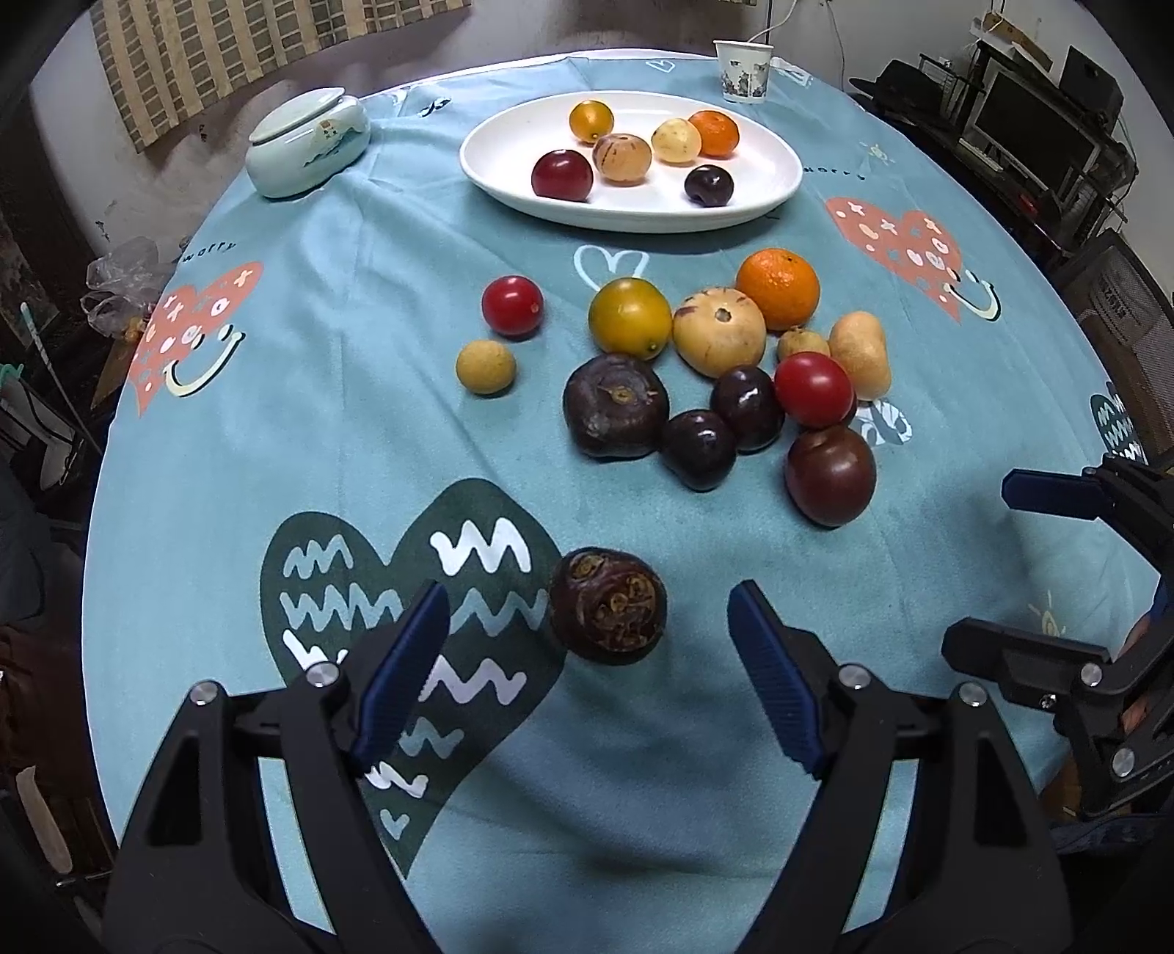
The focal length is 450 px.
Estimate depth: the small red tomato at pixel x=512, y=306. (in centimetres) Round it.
20cm.

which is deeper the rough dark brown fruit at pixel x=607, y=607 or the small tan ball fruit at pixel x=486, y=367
The small tan ball fruit.

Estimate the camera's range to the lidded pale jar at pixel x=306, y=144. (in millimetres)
268mm.

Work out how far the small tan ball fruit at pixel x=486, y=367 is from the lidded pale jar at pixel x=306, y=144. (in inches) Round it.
13in.

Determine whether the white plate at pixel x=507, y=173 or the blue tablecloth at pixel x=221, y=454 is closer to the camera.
The blue tablecloth.

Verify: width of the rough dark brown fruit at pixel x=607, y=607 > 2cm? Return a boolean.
True

